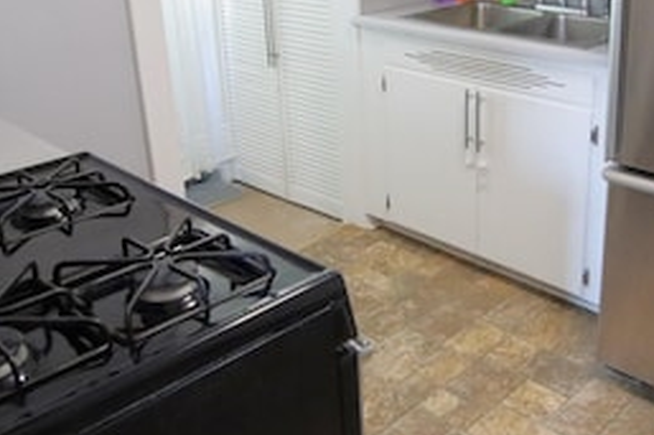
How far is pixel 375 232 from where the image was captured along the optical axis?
3228 millimetres

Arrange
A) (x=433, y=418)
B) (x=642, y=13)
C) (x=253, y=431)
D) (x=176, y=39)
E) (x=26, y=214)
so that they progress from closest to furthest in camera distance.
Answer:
1. (x=253, y=431)
2. (x=26, y=214)
3. (x=642, y=13)
4. (x=433, y=418)
5. (x=176, y=39)

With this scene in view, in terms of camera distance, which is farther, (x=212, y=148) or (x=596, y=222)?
(x=212, y=148)

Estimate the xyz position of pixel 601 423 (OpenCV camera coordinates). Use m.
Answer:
(0.75, 0.55, 2.05)

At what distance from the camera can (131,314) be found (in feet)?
3.21

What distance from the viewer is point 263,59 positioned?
3440 mm

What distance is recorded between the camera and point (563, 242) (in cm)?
244

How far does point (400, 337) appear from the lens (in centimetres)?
252

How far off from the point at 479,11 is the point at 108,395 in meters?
2.48

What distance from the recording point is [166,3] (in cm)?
359

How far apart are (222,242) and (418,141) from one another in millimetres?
1755

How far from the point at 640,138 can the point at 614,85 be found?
15 centimetres

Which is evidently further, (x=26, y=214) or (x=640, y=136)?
(x=640, y=136)

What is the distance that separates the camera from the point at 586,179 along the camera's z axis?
2.29m

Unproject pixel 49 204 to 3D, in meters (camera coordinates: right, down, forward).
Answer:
(-0.44, -0.03, 1.34)

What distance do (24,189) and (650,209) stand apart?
141 centimetres

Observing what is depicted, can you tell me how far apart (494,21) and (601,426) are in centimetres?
162

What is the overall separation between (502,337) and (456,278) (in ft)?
1.34

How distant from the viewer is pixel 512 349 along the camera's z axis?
7.87ft

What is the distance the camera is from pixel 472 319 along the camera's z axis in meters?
2.58

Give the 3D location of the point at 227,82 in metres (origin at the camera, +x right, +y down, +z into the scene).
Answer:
(-0.45, -0.65, 3.70)

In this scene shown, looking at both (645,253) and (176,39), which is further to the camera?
(176,39)

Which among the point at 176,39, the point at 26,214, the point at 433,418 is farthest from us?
the point at 176,39
